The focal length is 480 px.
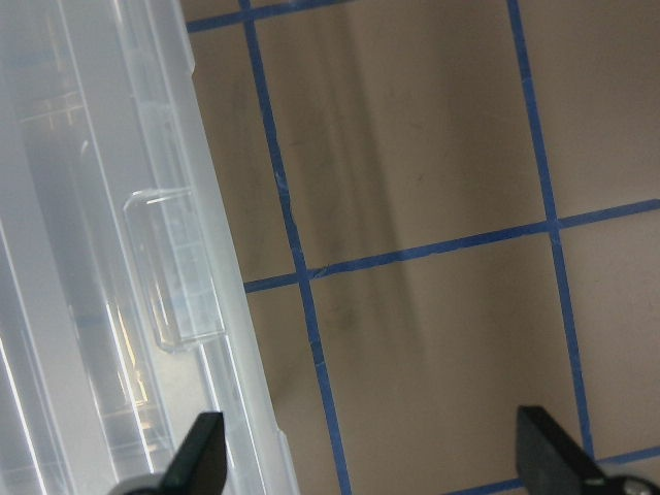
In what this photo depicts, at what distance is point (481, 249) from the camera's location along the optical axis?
447mm

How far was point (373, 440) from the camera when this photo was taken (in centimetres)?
45.7

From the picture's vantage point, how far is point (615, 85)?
1.445 feet

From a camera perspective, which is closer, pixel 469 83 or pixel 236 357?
pixel 236 357

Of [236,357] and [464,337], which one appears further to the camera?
[464,337]

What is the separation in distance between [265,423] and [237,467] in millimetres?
43

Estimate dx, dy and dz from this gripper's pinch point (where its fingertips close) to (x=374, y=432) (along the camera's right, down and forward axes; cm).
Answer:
(2.9, 11.9, 29.7)

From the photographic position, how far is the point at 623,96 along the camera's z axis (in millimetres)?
441

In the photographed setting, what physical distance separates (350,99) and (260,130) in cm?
8.6

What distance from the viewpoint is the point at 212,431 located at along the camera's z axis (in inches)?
5.21

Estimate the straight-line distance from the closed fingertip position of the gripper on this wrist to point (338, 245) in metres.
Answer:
0.29

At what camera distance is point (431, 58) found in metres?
0.43

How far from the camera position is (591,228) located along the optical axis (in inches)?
17.70

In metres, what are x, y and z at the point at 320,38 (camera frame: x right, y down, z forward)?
(-0.011, -0.187, 0.428)

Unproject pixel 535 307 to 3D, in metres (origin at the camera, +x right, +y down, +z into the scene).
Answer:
(0.192, 0.057, 0.453)

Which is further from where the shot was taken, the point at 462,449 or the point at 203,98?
the point at 462,449

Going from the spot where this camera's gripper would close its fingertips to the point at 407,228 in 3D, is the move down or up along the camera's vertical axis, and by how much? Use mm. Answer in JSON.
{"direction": "up", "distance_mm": 75}

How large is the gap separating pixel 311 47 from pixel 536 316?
323 millimetres

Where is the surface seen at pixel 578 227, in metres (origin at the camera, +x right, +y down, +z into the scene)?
(0.230, -0.019, 0.449)

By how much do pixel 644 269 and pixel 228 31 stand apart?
0.44m

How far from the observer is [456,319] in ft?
1.48

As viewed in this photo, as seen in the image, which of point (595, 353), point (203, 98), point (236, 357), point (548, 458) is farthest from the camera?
point (595, 353)

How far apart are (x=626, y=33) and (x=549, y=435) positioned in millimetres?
451

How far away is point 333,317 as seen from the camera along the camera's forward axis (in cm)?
44.7

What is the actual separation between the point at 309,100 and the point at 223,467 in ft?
1.15

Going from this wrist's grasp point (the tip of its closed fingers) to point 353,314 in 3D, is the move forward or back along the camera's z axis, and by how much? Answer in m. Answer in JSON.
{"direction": "forward", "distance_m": 0.287}

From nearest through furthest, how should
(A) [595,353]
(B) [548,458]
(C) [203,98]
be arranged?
(B) [548,458] → (C) [203,98] → (A) [595,353]
